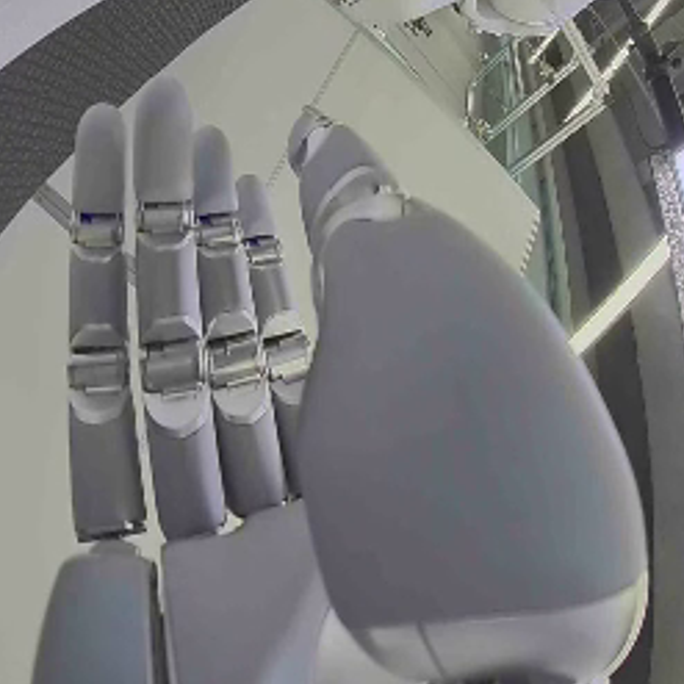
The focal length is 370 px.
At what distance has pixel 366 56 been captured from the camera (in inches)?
43.77

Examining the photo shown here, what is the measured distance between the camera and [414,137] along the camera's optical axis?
1.211m

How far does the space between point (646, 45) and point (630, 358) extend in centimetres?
209.7

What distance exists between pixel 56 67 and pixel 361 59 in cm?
114.2

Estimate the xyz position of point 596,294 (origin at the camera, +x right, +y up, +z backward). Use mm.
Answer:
(1775, 212, -2250)

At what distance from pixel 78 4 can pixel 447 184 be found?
1.280 m

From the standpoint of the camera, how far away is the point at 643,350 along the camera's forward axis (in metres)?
1.957

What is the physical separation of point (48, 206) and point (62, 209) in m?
0.031

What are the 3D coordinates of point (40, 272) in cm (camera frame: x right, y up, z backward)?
(-61.5, 9.0, -61.5)

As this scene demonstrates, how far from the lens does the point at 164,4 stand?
27.0 centimetres

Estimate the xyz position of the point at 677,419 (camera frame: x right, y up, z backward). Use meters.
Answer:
(1.908, -0.434, -1.642)

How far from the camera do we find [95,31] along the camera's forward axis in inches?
8.03

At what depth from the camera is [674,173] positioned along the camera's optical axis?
0.476 meters

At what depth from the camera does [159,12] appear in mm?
271

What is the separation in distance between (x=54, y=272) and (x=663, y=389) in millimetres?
2783

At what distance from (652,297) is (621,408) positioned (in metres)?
0.616

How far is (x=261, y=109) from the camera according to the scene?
1080 mm

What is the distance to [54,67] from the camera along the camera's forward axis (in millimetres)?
185
